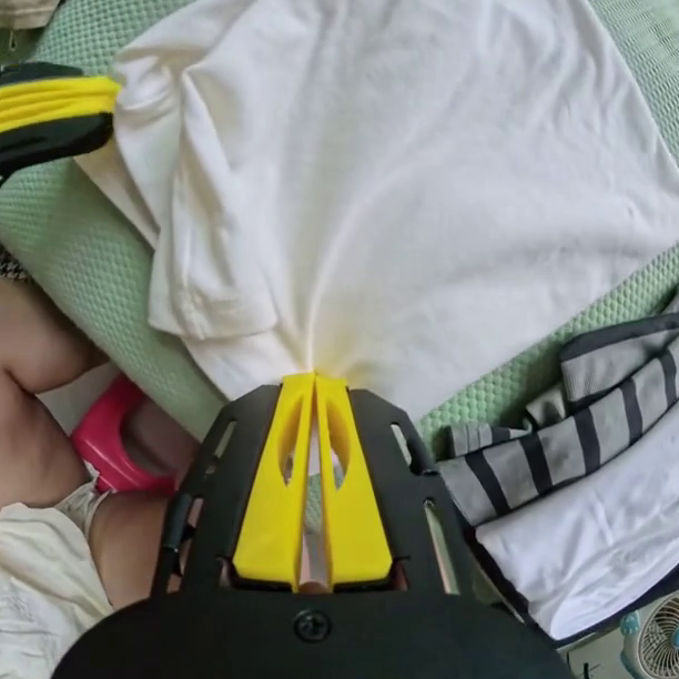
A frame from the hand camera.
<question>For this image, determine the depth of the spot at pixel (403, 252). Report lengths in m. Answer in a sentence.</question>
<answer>From the lens, the spot at pixel (403, 252) is about 0.136 m away.</answer>
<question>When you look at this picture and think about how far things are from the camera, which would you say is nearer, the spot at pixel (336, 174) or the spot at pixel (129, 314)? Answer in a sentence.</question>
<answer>In this photo, of the spot at pixel (336, 174) and the spot at pixel (129, 314), the one closer to the camera is the spot at pixel (336, 174).</answer>
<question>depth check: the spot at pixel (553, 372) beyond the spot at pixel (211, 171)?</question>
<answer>Yep.</answer>
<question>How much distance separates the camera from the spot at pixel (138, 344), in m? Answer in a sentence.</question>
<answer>The camera's distance to the spot at pixel (138, 344) comes out to 0.168 m.</answer>
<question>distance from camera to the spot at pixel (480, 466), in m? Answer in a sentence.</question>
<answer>In this image, the depth of the spot at pixel (480, 466) is roughly 0.161 m.</answer>
